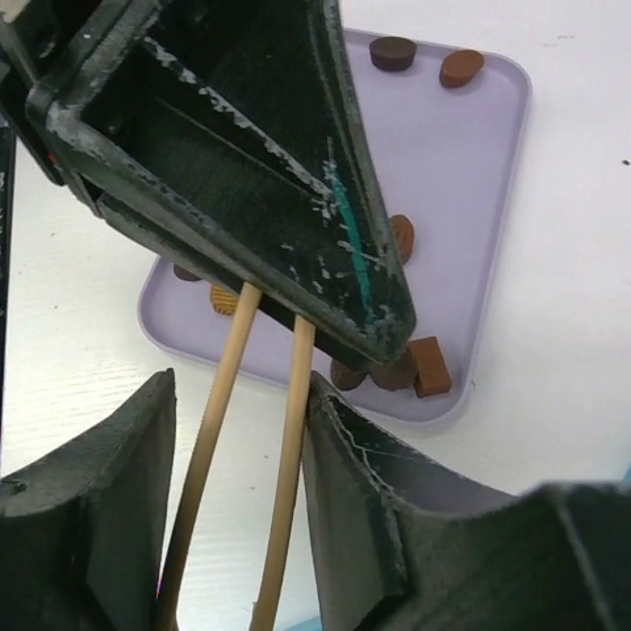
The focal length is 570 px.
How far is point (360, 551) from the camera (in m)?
0.070
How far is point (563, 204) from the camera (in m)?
0.396
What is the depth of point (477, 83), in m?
0.440
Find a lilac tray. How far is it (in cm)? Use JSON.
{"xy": [443, 132], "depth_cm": 42.6}
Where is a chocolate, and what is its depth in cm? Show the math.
Pixel: (389, 49)
Opposite edges: (370, 54), (414, 54)
Apparent span = 414 - 370 = 44 px
True span: about 3.4 cm
Distance from the camera = focal length * true span / apparent span = 570 * 3.4 / 44 = 44.0 cm
